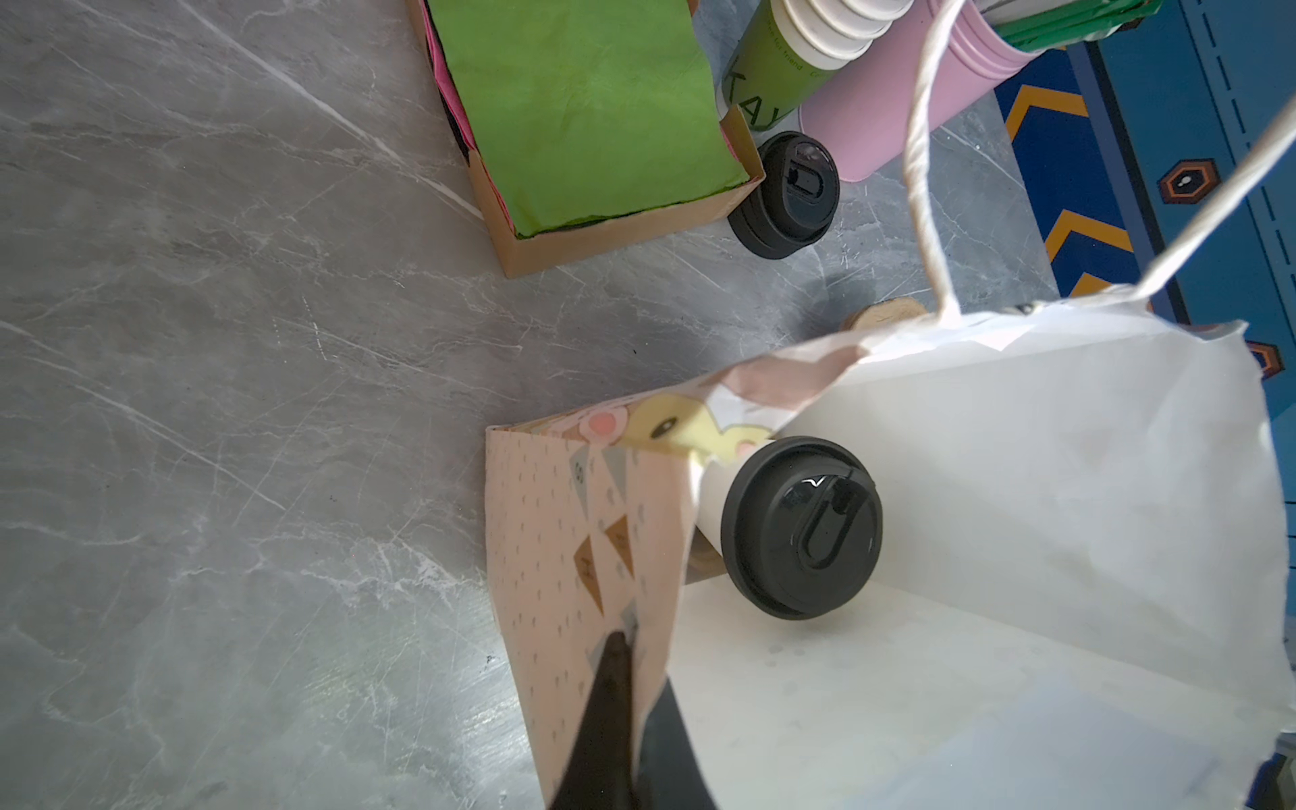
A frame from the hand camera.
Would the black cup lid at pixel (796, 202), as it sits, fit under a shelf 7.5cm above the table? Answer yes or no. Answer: Yes
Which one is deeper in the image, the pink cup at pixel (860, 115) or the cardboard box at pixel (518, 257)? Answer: pink cup
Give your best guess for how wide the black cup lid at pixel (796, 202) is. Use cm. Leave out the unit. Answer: 6.7
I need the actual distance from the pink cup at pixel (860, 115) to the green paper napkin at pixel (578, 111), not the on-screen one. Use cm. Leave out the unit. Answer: 26.4
